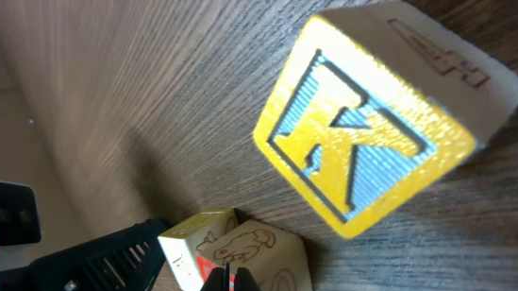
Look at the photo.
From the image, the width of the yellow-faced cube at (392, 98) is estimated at 4.1cm.
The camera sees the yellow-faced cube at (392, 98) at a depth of 4.2cm.
